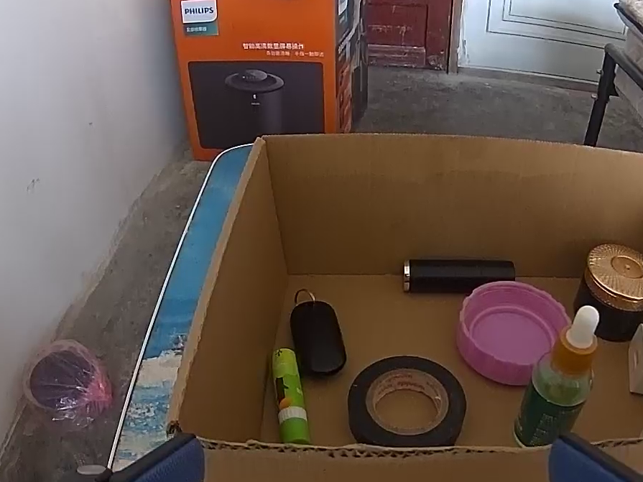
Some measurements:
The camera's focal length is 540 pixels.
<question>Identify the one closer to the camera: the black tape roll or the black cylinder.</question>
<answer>the black tape roll</answer>
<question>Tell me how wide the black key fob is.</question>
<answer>approximately 32 millimetres</answer>
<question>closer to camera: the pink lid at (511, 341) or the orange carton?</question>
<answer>the pink lid</answer>
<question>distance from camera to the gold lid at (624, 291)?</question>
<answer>approximately 329 millimetres</answer>
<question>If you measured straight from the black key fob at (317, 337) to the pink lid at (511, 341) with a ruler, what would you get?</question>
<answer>approximately 127 millimetres</answer>
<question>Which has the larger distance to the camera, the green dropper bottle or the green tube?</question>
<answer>the green tube</answer>
